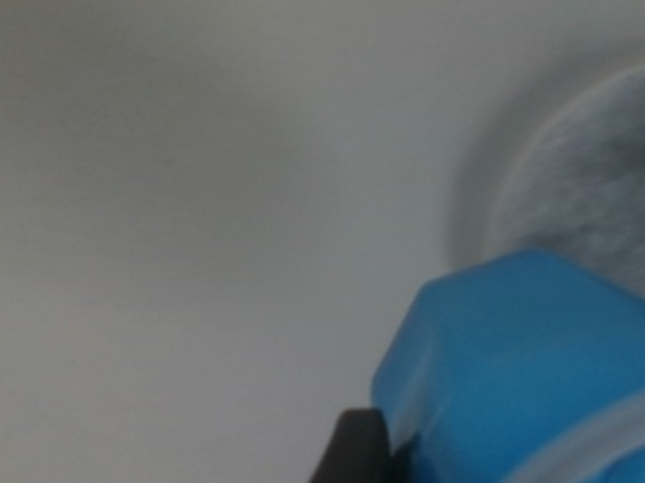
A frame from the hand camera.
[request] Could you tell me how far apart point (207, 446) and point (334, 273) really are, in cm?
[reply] 5.0 centimetres.
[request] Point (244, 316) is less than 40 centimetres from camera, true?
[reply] Yes.
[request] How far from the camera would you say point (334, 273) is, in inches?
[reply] 7.9 inches.
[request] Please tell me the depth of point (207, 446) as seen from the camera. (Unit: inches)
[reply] 8.0 inches.
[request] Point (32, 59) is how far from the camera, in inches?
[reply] 7.3 inches.
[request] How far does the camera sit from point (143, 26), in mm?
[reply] 187 millimetres.
